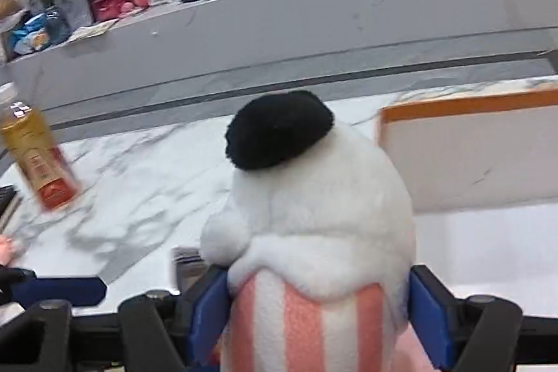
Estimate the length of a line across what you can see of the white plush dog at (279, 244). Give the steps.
True span ≈ 5.6 cm
Edge pixels: (200, 246), (415, 243)
Span in the image = √((415 - 200)² + (246 - 243)²) = 215 px
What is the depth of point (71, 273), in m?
0.475
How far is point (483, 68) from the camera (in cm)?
147.2
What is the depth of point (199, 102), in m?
1.738
